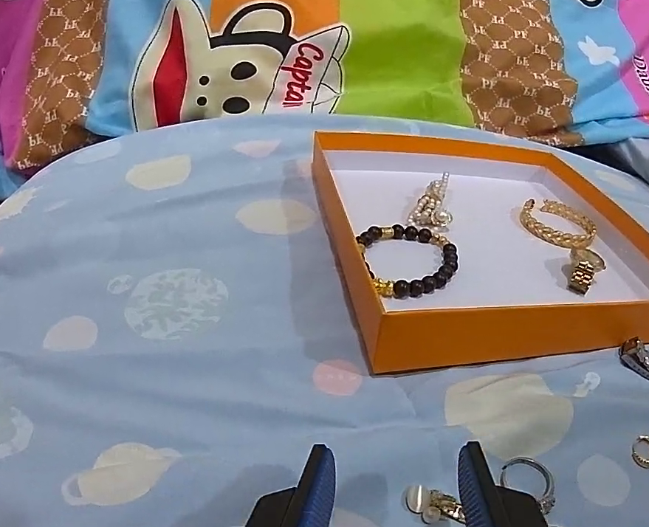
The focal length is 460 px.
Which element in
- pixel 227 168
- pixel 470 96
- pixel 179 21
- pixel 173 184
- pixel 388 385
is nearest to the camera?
pixel 388 385

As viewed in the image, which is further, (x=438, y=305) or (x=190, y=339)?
(x=438, y=305)

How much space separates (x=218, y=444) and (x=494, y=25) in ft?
1.763

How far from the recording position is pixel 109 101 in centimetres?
40.0

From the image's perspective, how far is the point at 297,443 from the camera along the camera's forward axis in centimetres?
15.1

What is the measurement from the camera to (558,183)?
1.129 ft

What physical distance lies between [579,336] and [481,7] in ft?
1.510

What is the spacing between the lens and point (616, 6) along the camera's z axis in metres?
0.502

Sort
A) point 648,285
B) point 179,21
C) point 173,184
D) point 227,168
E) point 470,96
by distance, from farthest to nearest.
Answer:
point 470,96
point 179,21
point 227,168
point 173,184
point 648,285

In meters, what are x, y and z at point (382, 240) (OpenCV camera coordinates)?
(0.033, -0.014, 0.261)

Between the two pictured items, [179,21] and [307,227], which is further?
[179,21]

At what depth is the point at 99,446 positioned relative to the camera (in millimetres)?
143

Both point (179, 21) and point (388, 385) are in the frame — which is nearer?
point (388, 385)

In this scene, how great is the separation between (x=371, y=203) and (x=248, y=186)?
8.4 centimetres

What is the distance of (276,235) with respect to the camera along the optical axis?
0.259m

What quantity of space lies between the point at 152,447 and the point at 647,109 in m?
0.679

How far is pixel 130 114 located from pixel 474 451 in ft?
1.415

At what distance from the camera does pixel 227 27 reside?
0.397 m

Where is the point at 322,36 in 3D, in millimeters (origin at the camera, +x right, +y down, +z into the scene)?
(-10, -234, 426)

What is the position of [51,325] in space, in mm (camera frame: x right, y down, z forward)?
(-136, 24, 193)

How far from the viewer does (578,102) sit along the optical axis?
1.530ft

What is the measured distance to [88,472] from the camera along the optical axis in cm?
13.4

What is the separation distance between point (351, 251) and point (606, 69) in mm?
506
